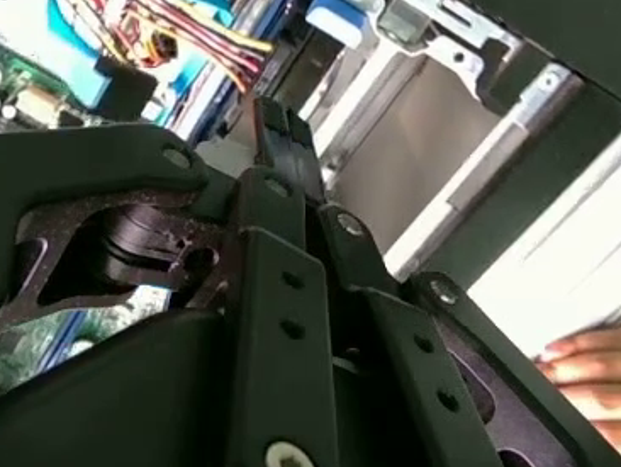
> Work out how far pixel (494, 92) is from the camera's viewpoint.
about 0.196m
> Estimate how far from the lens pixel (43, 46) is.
about 0.339m
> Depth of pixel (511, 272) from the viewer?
about 0.437m
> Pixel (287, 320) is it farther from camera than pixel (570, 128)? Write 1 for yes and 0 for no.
0
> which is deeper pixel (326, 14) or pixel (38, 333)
pixel (38, 333)
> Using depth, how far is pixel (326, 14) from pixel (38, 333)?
about 0.332m
